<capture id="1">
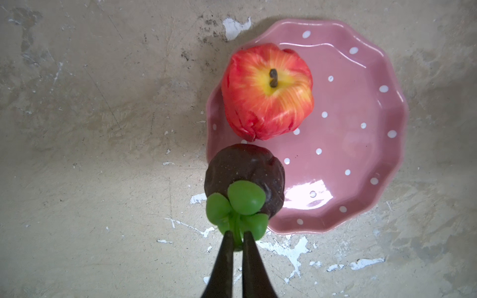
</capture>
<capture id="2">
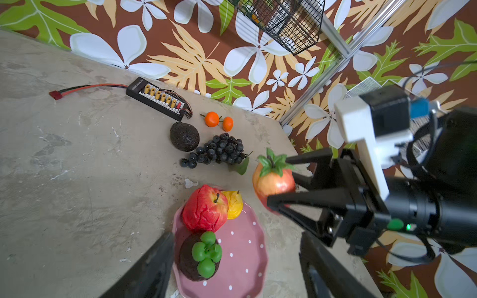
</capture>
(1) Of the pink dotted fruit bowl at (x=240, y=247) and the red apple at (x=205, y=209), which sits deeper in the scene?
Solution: pink dotted fruit bowl
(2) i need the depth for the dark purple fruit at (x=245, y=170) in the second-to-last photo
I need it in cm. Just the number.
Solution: 10.6
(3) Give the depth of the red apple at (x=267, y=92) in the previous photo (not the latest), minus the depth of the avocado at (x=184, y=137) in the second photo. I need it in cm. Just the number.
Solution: -24.9
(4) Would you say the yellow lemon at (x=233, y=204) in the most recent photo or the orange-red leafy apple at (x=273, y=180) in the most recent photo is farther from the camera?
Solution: yellow lemon
